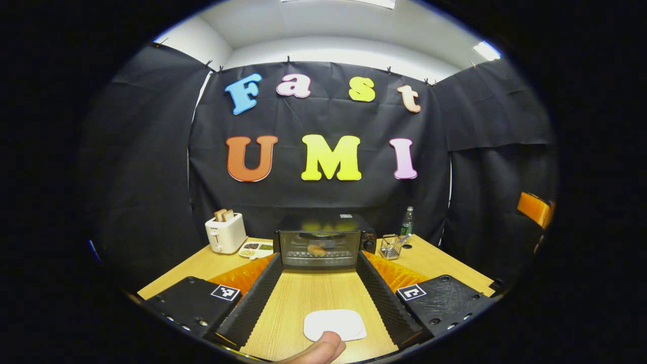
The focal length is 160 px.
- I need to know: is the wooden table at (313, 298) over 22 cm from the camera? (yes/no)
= yes
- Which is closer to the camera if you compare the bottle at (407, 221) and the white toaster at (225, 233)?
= white toaster
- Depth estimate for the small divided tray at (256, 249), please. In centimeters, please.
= 59.6
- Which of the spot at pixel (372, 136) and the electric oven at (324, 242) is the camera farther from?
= spot at pixel (372, 136)
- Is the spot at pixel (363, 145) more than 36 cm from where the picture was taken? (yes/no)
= yes
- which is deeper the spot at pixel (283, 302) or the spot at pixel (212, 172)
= spot at pixel (212, 172)
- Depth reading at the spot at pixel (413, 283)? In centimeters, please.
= 7.4
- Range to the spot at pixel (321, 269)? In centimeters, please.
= 47.6
